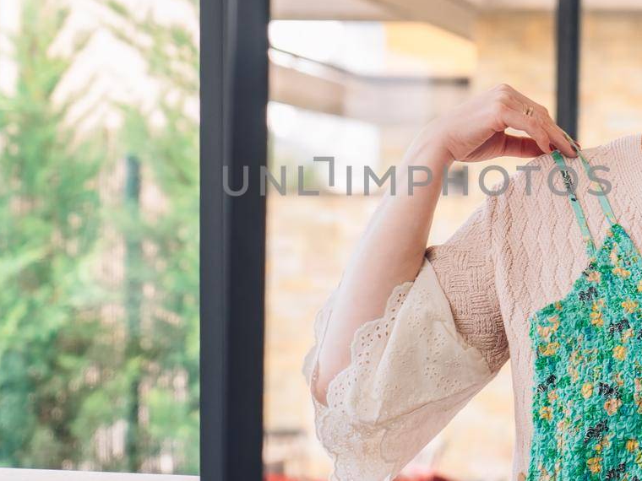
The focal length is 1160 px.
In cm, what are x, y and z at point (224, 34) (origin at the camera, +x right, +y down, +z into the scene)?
(-13, -27, 154)

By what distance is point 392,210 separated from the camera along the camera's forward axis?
126 cm

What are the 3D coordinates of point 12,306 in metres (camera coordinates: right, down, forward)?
(-0.45, 0.10, 1.76)

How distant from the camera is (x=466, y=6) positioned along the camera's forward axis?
123 centimetres

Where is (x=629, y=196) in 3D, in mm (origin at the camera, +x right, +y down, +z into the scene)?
(323, -46, 1197)

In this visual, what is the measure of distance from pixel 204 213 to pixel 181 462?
1.23 feet

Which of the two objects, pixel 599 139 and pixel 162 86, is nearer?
pixel 599 139

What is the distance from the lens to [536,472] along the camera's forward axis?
3.96 feet

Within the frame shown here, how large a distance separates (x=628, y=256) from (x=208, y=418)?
0.66 metres

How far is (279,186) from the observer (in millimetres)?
1275

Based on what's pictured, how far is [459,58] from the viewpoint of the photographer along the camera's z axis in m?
1.24

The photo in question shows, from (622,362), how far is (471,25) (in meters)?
0.39

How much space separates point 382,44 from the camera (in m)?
1.27

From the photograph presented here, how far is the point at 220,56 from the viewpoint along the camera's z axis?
1543mm

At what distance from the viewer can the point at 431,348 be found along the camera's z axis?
125cm

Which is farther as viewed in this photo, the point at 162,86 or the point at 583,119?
the point at 162,86

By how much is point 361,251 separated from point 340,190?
7 cm

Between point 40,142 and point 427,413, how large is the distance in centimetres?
80

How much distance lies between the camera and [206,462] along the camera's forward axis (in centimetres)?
161

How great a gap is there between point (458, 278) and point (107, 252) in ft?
2.25

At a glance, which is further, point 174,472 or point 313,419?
point 174,472
